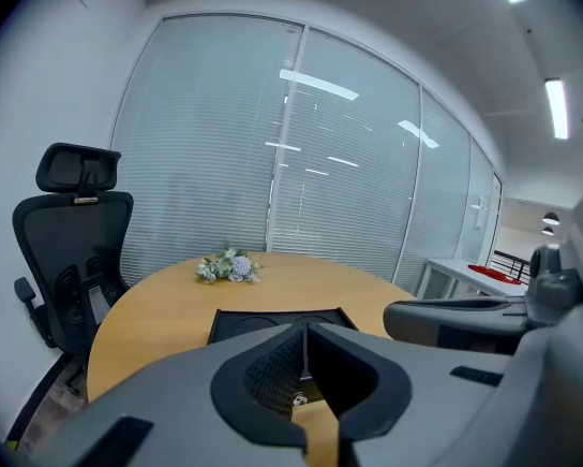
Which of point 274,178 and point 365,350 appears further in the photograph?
point 274,178

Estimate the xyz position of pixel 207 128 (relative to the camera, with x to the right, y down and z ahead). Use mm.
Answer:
(-452, -565, 750)

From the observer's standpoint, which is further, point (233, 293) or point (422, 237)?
point (422, 237)

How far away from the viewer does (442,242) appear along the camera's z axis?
50.41 inches

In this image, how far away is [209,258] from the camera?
51.0 cm

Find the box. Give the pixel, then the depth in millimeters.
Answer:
(250, 323), 234 millimeters

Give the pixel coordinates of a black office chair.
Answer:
(71, 254)

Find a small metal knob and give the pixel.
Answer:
[300, 400]

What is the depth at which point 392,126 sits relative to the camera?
37.16 inches

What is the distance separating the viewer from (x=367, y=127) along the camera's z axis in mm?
912

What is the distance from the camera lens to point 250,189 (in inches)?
33.92

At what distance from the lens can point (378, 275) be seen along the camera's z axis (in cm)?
115.1

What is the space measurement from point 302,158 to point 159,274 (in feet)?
2.820

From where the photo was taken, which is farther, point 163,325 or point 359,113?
point 359,113

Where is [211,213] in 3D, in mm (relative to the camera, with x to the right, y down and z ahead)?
(-431, -114, 839)

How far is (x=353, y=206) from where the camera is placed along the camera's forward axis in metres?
0.993

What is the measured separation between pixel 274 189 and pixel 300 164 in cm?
20.2

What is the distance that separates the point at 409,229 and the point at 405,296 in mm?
863

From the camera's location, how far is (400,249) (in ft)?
3.778

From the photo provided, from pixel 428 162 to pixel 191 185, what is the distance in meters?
1.729
